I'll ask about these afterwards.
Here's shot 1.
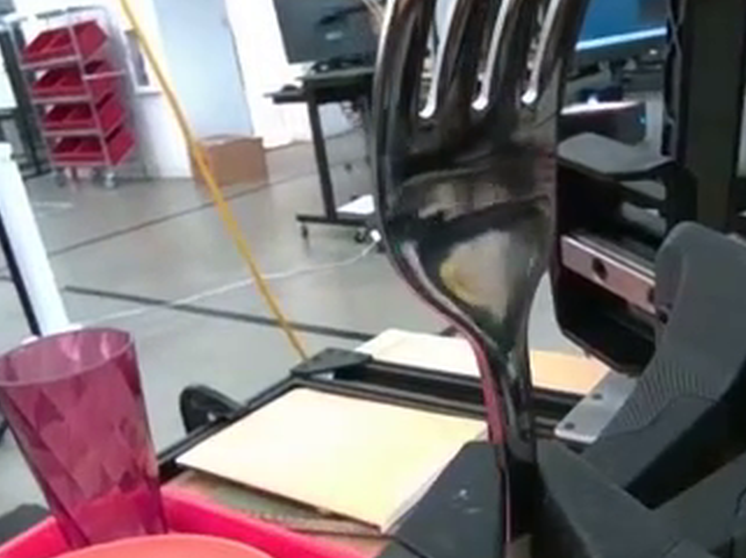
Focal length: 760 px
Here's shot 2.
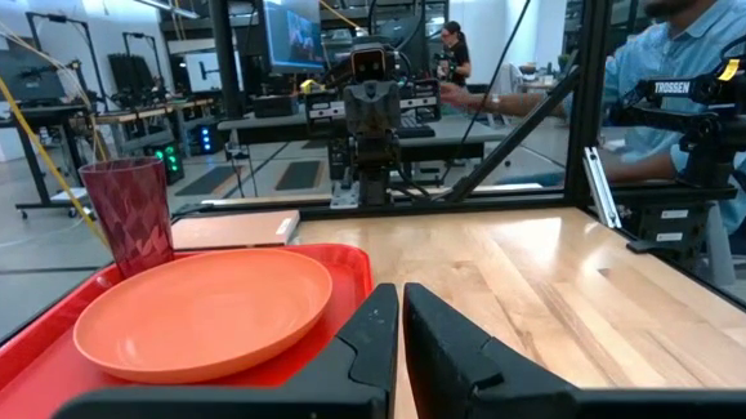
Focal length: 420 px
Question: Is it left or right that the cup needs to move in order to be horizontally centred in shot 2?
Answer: Right.

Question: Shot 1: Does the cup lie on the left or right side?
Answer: Left.

